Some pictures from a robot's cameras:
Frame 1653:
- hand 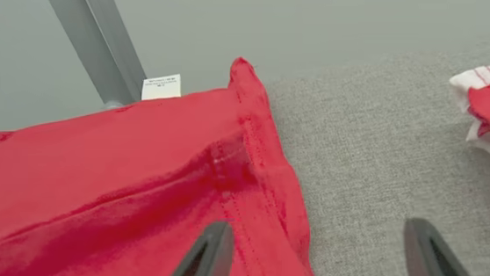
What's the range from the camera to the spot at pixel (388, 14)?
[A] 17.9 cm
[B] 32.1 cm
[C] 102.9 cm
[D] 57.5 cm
D

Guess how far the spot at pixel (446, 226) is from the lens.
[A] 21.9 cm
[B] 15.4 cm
B

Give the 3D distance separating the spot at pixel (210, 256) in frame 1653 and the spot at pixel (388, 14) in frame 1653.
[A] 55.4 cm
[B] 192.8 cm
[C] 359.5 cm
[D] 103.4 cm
A

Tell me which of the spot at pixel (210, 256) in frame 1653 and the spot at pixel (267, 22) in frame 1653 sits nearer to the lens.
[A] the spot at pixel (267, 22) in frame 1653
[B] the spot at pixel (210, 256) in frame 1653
B

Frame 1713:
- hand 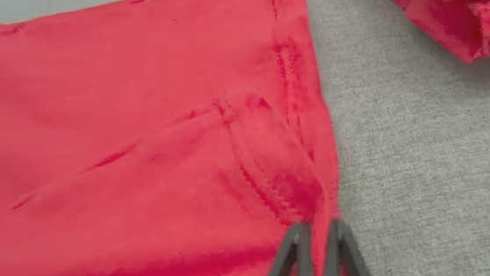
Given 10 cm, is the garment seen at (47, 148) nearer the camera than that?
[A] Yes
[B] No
B

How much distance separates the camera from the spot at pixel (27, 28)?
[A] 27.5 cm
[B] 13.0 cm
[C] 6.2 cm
A

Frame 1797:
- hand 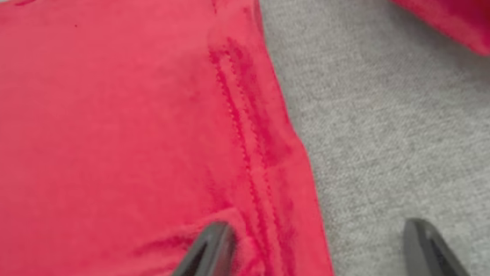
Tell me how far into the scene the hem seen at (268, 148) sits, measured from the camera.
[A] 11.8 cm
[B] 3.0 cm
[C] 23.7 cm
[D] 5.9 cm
A

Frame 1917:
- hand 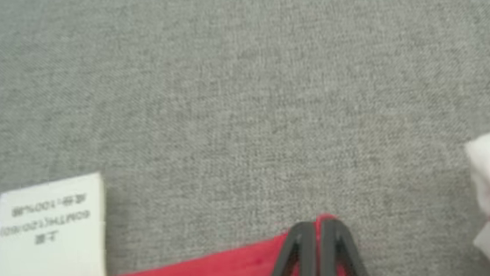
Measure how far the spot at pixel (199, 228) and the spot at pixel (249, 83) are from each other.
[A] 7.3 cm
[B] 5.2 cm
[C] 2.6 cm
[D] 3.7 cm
B

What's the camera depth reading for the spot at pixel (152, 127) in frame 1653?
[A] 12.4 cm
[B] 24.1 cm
B

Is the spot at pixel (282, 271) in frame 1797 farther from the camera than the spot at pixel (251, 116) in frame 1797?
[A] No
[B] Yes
A

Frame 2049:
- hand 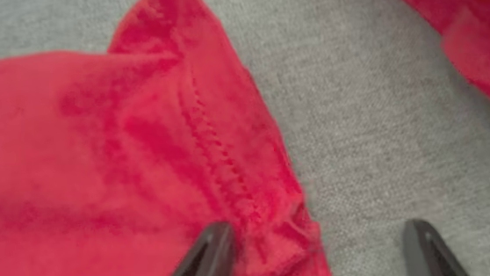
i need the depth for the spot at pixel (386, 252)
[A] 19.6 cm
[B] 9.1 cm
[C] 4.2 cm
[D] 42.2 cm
B

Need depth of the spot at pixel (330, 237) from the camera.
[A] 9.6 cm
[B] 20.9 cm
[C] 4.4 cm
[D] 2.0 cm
A

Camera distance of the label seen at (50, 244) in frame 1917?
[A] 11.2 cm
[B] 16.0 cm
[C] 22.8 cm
A

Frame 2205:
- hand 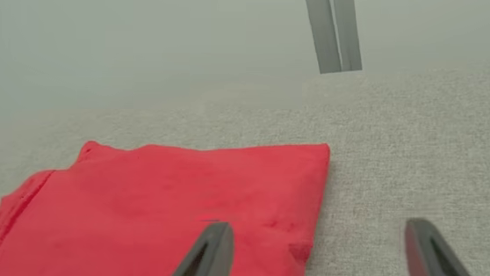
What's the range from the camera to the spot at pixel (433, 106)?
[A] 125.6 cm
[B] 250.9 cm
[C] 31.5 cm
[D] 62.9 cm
C

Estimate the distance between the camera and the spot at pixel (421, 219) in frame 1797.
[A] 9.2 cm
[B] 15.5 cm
A

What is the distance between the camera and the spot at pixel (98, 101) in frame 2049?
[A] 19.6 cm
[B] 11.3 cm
B

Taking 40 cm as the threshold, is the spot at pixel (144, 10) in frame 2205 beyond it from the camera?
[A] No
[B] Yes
B

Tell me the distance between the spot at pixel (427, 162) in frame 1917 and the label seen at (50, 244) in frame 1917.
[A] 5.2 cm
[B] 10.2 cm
B

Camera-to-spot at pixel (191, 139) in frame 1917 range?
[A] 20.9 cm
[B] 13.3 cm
B

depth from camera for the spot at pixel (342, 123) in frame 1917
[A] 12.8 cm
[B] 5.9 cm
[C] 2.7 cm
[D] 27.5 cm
A

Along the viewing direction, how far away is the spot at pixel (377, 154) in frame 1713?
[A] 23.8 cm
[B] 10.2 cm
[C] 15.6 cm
C

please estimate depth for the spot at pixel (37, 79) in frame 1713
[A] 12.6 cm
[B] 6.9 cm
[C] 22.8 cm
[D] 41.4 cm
C

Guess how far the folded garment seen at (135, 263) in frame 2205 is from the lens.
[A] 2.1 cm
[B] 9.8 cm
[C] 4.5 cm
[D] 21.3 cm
D

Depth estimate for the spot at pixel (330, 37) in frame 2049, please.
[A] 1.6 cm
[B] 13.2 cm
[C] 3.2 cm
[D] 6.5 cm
B

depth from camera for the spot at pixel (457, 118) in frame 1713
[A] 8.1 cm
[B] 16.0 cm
B

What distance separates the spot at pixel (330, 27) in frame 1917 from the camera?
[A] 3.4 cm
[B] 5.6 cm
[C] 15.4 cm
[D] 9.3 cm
C

